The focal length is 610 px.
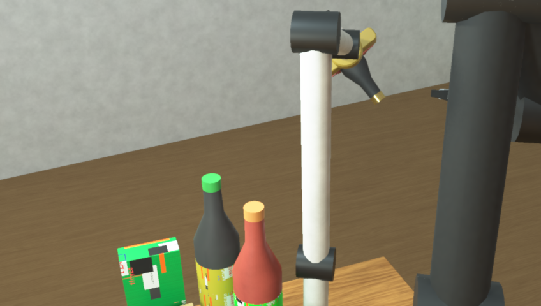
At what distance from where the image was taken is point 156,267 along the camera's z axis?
1020mm

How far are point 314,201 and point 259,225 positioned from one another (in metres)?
0.088

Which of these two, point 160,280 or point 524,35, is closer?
point 524,35

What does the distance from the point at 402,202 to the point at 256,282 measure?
6.811 feet

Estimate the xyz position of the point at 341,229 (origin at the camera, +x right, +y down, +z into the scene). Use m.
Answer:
(0.314, 0.339, 2.697)

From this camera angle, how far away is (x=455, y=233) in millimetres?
765

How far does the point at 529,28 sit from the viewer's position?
0.690 metres

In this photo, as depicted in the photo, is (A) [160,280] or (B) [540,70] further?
(A) [160,280]

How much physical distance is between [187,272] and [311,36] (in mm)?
1864

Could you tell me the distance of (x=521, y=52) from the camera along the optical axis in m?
0.695

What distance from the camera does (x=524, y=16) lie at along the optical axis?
0.668 meters

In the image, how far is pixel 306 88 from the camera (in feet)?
2.643

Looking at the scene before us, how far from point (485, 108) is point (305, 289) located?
440 mm

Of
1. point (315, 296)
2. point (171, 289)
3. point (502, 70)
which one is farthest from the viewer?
point (171, 289)

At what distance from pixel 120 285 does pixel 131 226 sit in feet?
1.319

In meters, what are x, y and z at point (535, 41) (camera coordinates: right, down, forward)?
(0.305, -0.128, 0.702)

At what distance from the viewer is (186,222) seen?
2780 millimetres

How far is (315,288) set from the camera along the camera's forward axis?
979mm

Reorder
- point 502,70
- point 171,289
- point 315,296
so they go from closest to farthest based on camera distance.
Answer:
point 502,70
point 315,296
point 171,289

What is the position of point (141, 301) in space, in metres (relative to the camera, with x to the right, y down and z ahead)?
(-0.221, 0.254, 1.042)

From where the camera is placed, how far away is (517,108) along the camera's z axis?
0.808m

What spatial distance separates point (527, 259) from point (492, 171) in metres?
1.959
